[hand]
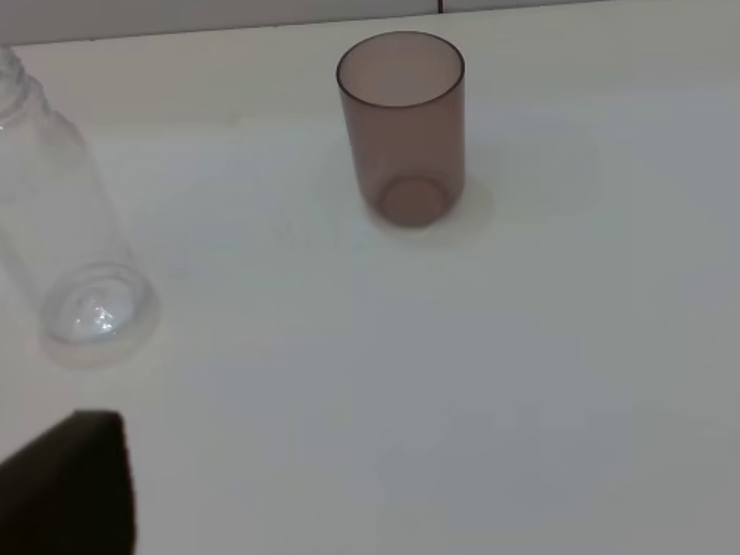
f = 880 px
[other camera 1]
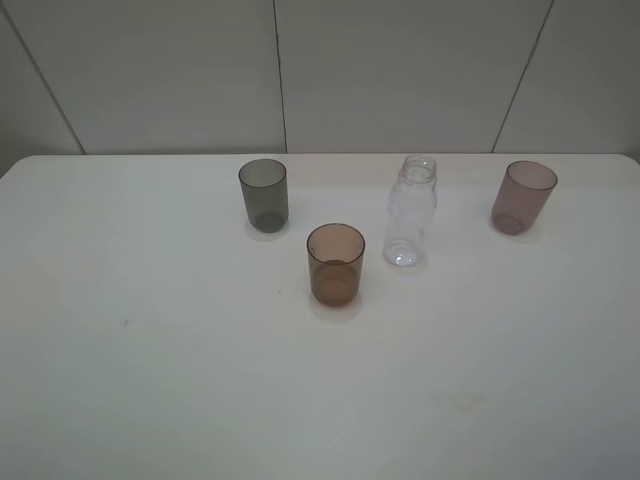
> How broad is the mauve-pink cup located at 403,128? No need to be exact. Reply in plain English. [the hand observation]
The mauve-pink cup located at 403,128 has a width of 6 cm.
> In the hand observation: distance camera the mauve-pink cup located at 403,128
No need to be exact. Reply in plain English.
The depth of the mauve-pink cup located at 403,128 is 46 cm.
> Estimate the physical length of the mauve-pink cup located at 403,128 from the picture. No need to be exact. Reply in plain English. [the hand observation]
The maximum extent of the mauve-pink cup located at 403,128 is roughly 11 cm.
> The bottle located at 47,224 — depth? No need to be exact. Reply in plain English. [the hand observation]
The z-distance from the camera to the bottle located at 47,224 is 41 cm.
